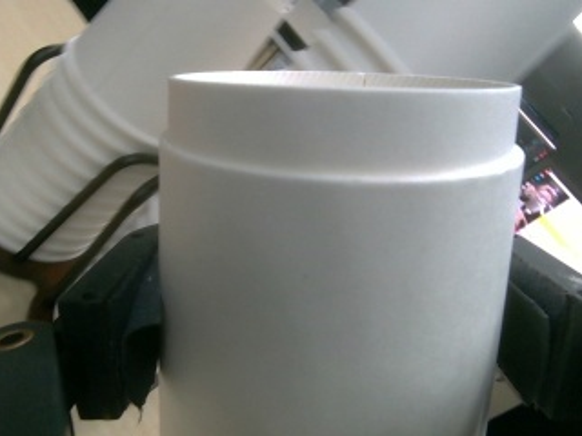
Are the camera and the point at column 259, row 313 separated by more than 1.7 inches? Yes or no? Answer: yes
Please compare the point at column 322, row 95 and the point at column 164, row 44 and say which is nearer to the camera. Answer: the point at column 322, row 95
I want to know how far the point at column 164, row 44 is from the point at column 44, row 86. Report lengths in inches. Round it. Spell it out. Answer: three inches
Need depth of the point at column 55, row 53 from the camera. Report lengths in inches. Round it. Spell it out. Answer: nine inches
